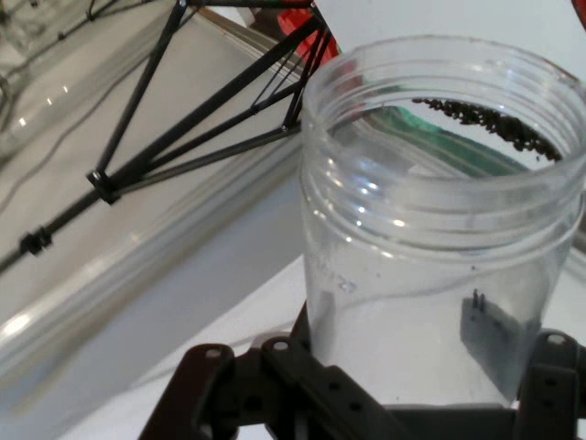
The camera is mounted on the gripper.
what depth is the surface at (111,308) at
Tell me briefly. -> Roughly 111.4 cm from the viewpoint.
Checking: how far is the surface at (296,190) from my camera right now? Answer in a sentence. -> That's 105.3 cm.
Which is nearer in depth, the surface at (33,324) or the surface at (202,51)? Tell me briefly. -> The surface at (33,324).
